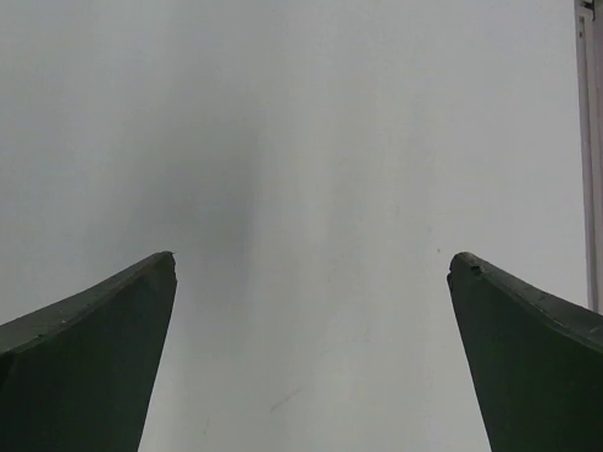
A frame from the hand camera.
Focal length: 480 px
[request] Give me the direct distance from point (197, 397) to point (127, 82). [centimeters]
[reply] about 18.6cm
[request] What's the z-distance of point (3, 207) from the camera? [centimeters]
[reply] about 25.3cm
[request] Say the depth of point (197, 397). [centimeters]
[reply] about 27.0cm
